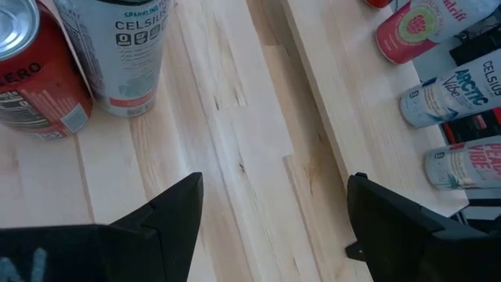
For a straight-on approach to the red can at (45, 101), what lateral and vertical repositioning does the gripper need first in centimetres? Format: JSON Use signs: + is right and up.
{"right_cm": -14.1, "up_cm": 2.6}
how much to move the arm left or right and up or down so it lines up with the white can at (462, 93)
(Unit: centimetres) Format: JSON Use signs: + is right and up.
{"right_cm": 21.2, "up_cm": 1.2}
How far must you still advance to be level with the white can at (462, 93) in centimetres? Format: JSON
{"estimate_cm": 17.6}
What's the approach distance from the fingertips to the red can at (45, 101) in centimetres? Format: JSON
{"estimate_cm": 5.8}
